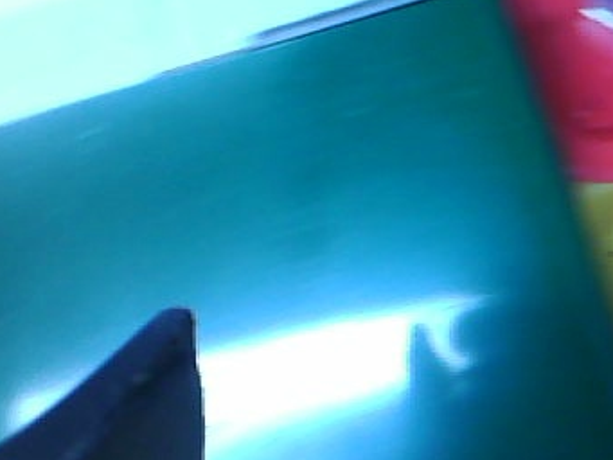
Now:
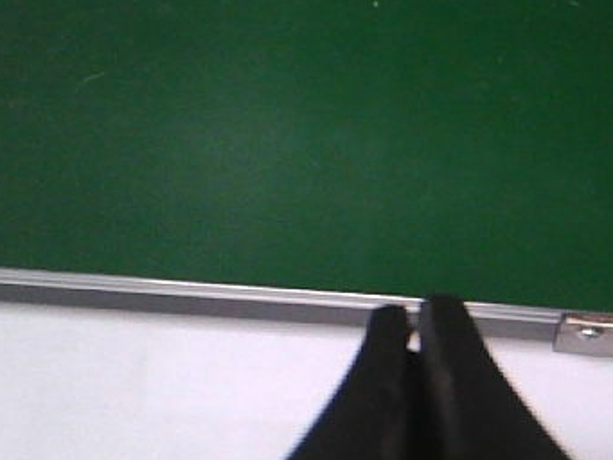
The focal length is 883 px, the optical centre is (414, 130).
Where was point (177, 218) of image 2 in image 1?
out of view
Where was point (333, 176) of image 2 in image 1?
out of view
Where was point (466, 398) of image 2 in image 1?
on the gripper
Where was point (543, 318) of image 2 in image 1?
out of view
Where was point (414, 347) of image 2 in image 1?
on the gripper
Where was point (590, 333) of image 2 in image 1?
out of view
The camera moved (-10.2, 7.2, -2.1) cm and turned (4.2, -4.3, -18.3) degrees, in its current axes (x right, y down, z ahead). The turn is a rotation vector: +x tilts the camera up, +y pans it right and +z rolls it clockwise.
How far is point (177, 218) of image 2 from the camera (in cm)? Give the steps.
Same point in image 1: out of view, so can't triangulate
Estimated depth ≈ 26.8 cm
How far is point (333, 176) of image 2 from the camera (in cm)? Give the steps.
Same point in image 1: out of view, so can't triangulate
Estimated depth ≈ 26.8 cm
